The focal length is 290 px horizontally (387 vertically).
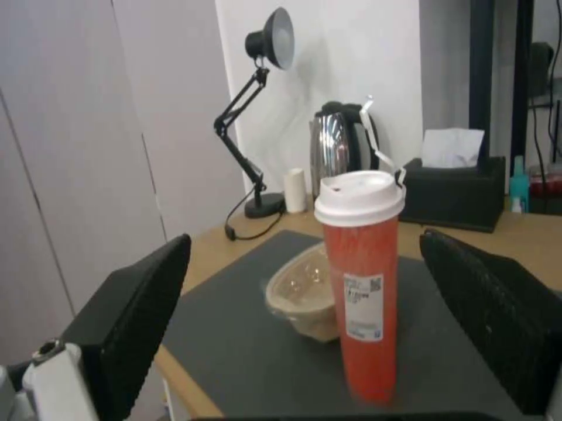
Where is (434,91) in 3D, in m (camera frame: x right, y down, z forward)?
(0.404, -0.237, 0.750)

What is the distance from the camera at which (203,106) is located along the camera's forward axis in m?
1.305

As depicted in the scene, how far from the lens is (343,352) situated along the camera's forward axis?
33.3 centimetres

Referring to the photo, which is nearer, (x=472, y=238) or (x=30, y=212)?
(x=472, y=238)

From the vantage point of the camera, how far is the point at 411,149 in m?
0.780

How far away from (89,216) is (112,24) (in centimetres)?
58.4

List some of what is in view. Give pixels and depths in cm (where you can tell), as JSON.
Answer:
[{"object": "white lid", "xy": [359, 202], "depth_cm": 25.6}, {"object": "beige pulp bowl", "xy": [301, 301]}]

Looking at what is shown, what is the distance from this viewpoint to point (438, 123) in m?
0.776

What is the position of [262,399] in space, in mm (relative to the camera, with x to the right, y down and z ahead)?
(-25, 179, 355)

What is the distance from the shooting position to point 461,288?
98 mm

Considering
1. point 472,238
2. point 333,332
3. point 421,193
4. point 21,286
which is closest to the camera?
point 333,332

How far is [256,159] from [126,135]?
0.549 m

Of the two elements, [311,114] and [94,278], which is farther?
[94,278]

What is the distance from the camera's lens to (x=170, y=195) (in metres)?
1.294

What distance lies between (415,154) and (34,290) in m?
1.414

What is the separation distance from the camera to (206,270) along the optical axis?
69.6 cm

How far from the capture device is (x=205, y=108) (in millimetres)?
1310

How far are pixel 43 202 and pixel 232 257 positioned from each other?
86.8 cm
